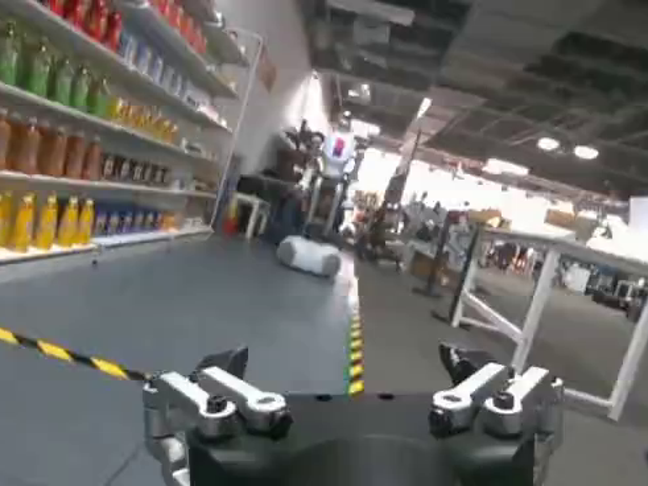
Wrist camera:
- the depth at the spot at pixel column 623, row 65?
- 5.15 m
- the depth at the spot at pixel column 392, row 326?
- 2.88 m
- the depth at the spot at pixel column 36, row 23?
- 1.73 m
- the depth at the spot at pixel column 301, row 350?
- 1.93 m
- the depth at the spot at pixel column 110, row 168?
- 2.66 m
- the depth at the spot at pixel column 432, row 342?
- 2.69 m
